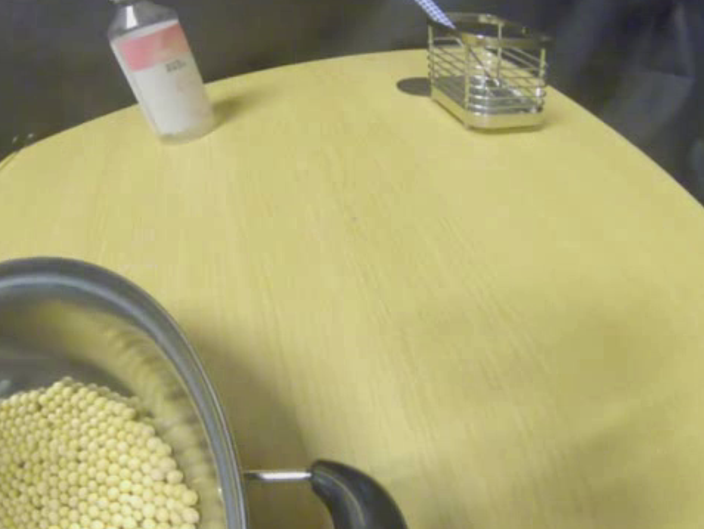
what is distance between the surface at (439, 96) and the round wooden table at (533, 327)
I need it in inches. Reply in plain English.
The estimated distance from the round wooden table at (533, 327) to the surface at (439, 96) is 10.9 inches.
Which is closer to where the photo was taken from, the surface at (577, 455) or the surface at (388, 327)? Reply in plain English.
Out of the surface at (577, 455) and the surface at (388, 327), closest to the camera is the surface at (577, 455).
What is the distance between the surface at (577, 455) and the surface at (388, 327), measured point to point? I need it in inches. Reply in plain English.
The distance from the surface at (577, 455) to the surface at (388, 327) is 4.3 inches.
